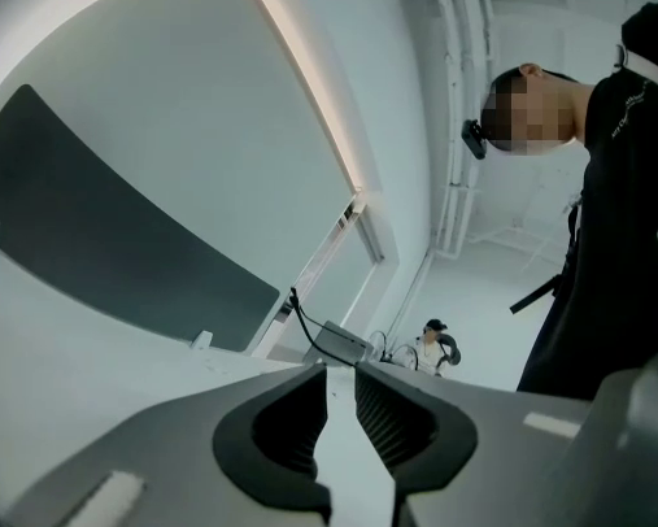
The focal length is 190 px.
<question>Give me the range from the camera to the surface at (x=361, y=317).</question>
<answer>157.3 cm.</answer>
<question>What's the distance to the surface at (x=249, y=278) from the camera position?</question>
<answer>52.1 cm.</answer>
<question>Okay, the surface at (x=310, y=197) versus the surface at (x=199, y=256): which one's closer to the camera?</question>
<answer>The surface at (x=199, y=256).</answer>
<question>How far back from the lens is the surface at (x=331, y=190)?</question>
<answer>95.3 cm.</answer>
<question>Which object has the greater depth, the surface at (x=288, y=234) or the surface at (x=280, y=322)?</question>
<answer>The surface at (x=280, y=322).</answer>
